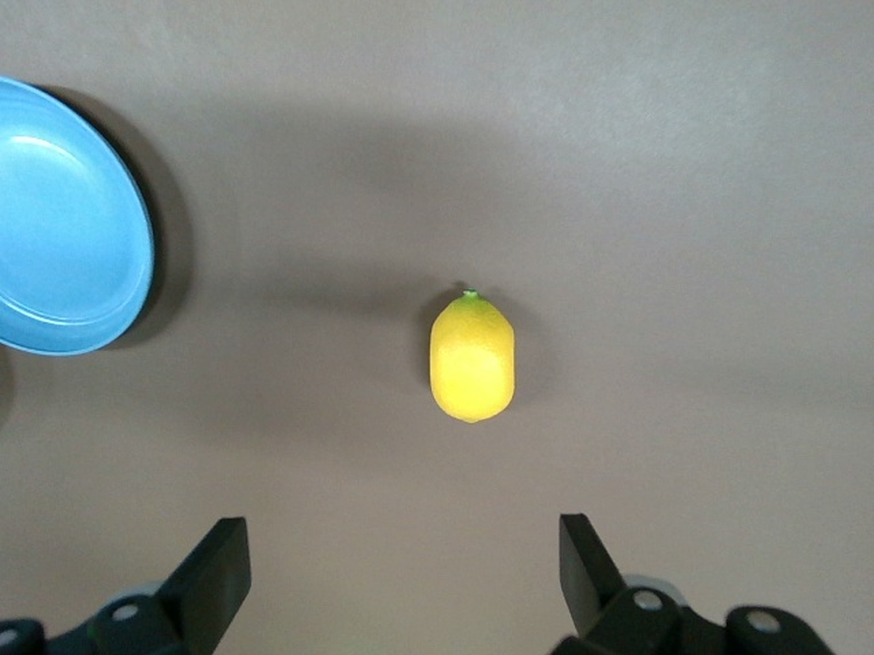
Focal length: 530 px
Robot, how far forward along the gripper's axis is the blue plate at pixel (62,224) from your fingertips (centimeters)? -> 24 cm
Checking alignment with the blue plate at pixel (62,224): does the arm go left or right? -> left
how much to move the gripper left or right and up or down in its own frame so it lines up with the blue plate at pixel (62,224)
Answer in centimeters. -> 26 cm to the left / 11 cm up
